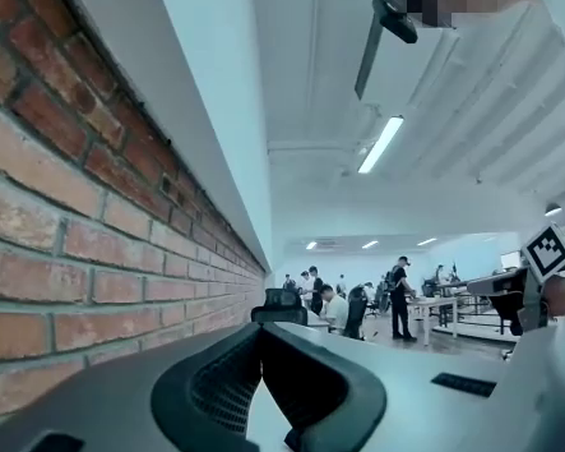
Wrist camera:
(1) Distance of the spot at pixel [223, 225] from the lens? (in m) A rough figure will do. Just the number.
Solution: 0.8
(2) Distance of the spot at pixel [250, 116] from the lens? (in m) A rough figure will do. Just the number.
Solution: 0.8
(3) Distance of the spot at pixel [297, 171] from the lens? (in m) A rough figure will do. Just the number.
Solution: 3.2
